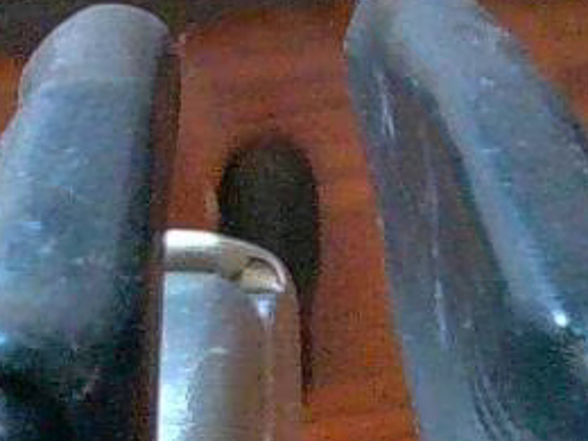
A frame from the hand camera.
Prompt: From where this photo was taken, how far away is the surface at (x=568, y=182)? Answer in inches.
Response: 2.5 inches.

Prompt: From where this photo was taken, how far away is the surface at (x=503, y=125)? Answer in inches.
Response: 2.7 inches.

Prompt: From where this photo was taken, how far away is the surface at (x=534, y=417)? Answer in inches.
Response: 2.4 inches.

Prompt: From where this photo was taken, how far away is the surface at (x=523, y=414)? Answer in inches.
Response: 2.4 inches.

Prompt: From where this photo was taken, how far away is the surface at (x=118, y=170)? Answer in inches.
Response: 2.6 inches.

